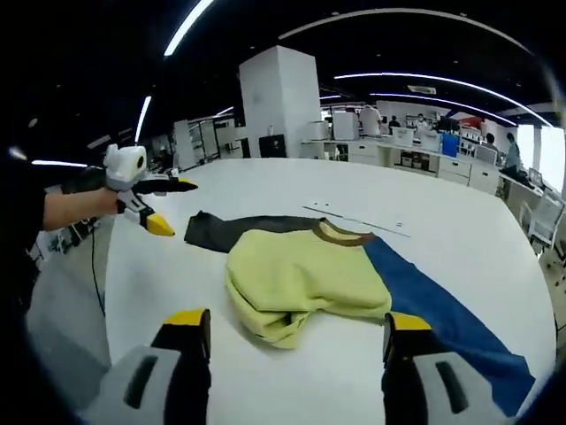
Prompt: What's the distance from my viewpoint to the spot at (405,157) (centimeters)? Number only.
Response: 374.7

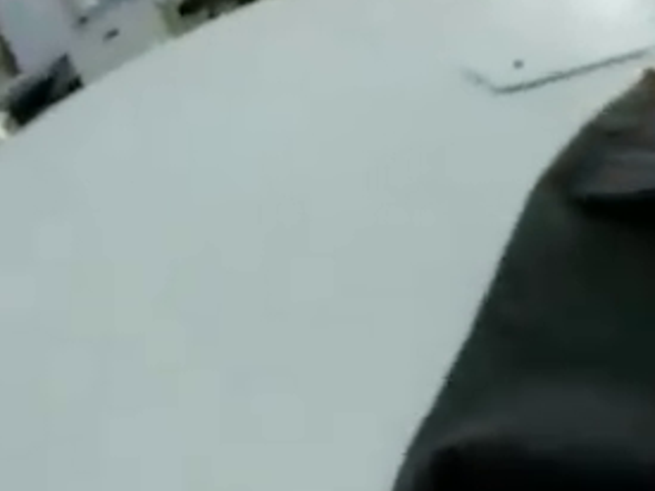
Prompt: What's the distance from my viewpoint to the spot at (522,389) (centimeters)? Number only.
Response: 13.9

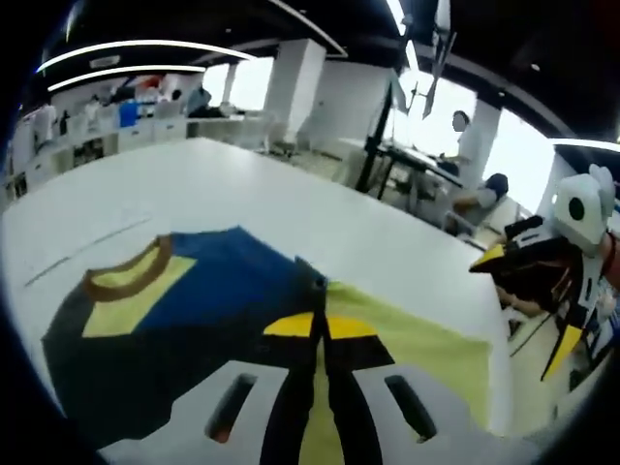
Prompt: What's the distance from my viewpoint to the spot at (480,288) (centimeters)? Number only.
Response: 27.6

